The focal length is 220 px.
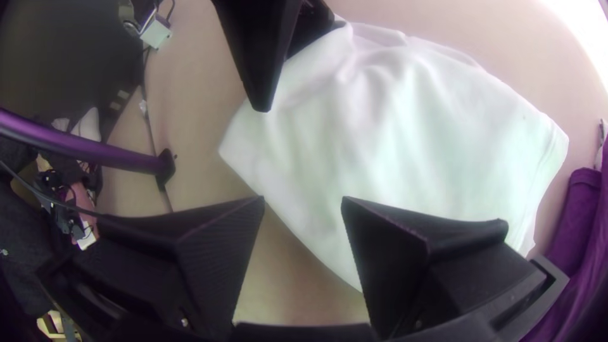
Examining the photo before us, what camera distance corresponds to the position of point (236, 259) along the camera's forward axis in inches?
2.73

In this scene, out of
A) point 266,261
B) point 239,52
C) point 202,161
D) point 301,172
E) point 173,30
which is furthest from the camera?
point 173,30

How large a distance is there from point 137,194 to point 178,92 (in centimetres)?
20.1

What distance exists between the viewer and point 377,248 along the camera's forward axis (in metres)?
0.07

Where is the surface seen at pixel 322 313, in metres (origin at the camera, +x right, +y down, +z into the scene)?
(0.018, 0.172, 0.173)

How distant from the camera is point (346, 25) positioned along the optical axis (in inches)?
7.23

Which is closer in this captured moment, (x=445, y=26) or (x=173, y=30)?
(x=445, y=26)

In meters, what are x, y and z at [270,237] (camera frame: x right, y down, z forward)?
(-0.035, 0.095, 0.209)

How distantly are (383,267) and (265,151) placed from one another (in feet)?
0.37

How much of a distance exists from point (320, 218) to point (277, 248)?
0.317 feet

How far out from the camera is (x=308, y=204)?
0.461 ft

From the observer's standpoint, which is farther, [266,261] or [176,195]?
[176,195]

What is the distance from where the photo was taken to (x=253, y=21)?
9.1 cm

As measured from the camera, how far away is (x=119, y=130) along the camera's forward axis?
0.38m

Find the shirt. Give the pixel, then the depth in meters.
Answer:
(411,152), 0.146 meters

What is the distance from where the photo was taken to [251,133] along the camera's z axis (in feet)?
0.53

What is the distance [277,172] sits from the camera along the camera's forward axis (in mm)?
150
